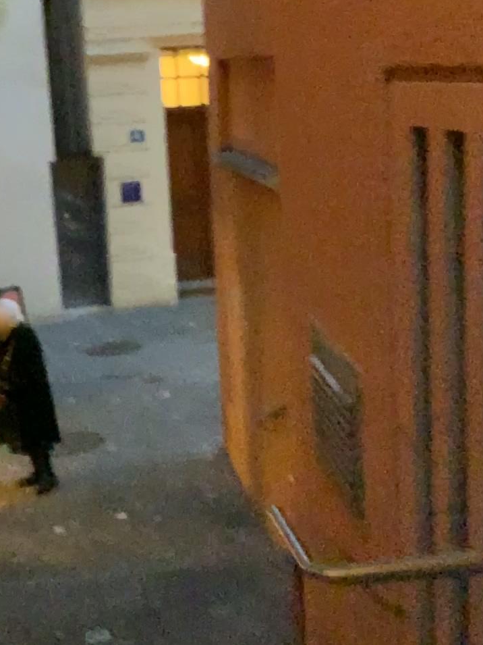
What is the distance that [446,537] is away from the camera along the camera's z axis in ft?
6.92

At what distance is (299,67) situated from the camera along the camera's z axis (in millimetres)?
2566

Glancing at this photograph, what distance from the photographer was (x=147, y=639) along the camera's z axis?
4243 mm

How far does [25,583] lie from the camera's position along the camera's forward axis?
4.77 metres

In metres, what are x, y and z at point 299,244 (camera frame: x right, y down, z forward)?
(0.15, -0.20, 2.79)

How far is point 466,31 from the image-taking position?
1758 millimetres

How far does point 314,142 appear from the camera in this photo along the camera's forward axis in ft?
8.32

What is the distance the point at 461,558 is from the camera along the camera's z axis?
1.79 m

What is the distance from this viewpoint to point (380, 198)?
7.14 ft

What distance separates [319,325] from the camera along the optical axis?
267 centimetres
